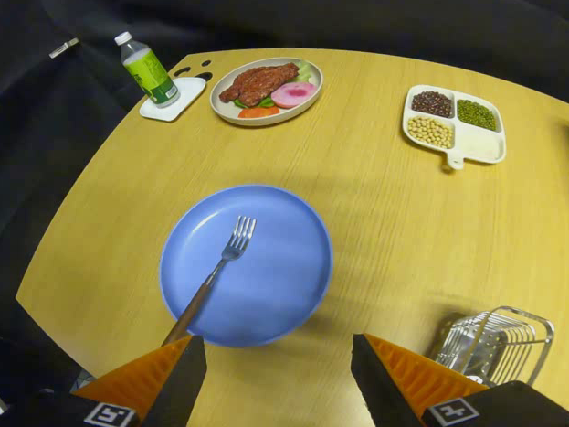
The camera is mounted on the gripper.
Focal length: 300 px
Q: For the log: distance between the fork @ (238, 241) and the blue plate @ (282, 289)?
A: ~8 centimeters
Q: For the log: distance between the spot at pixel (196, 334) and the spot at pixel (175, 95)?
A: ~52 centimeters
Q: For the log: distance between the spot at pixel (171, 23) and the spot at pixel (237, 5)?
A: ~22 centimeters
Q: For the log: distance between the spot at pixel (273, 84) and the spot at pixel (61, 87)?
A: ~70 centimeters
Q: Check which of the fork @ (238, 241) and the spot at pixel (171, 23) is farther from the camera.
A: The spot at pixel (171, 23)
